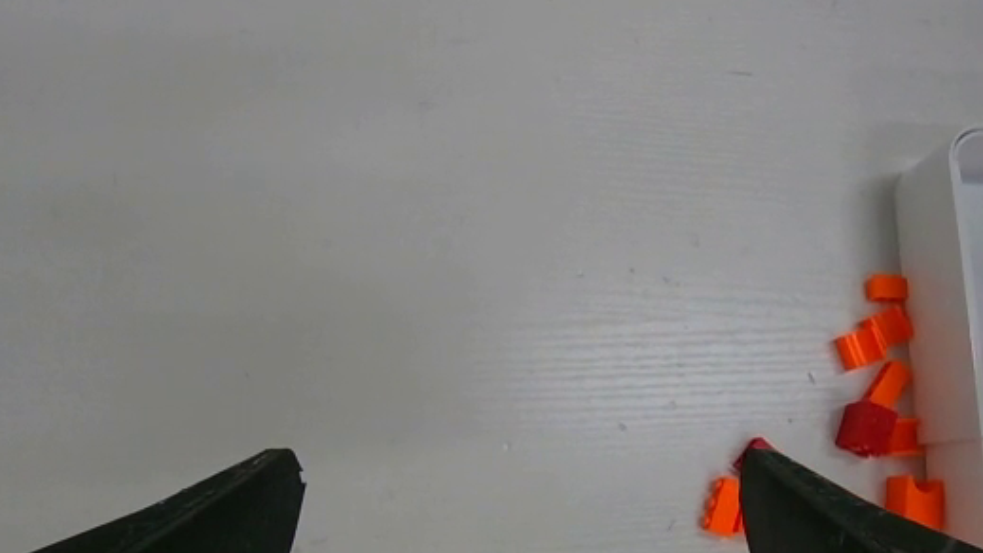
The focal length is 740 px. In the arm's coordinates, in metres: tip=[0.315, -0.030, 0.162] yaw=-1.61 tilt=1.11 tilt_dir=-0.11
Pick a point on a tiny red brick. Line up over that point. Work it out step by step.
Tiny red brick: at (864, 434)
Where the gripper would land: (473, 506)
Gap right in the picture ≈ 0.163 m
Gap up in the picture ≈ 0.029 m
Picture right, in the arm's axes = (cos(yaw), sin(yaw)) = (cos(-1.61), sin(-1.61)) = (-0.039, -0.999)
Picture up, in the arm's axes = (-sin(yaw), cos(yaw)) = (0.999, -0.039)
Move = gap right × picture right + gap up × picture up = 0.163 × (-0.039, -0.999) + 0.029 × (0.999, -0.039) = (0.023, -0.164) m
Goal = tip + move = (0.315, -0.030) + (0.023, -0.164) = (0.338, -0.194) m
Length of the move = √(0.023² + (-0.164)²) = 0.166 m
Lined up before moving (within 0.02 m)? 0.166 ≥ 0.02, so no
